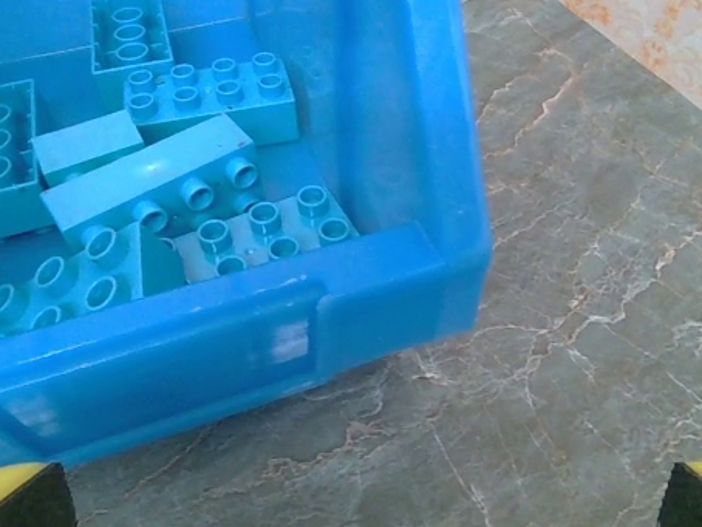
Operator: What's the range from the camera to the surface at (223, 212)? Give it in centimeters.
Robot: 19.8 cm
Operator: What's the range from the camera to the surface at (676, 184)? Give it in centimeters.
Robot: 22.9 cm
Operator: What's the range from the camera to the surface at (407, 399)? Give it in centimeters.
Robot: 17.3 cm
Operator: What's the range from the camera to the surface at (289, 385)? Give it in centimeters.
Robot: 14.8 cm
Operator: What's the range from the camera to the surface at (690, 25)? Give it in centimeters.
Robot: 31.7 cm
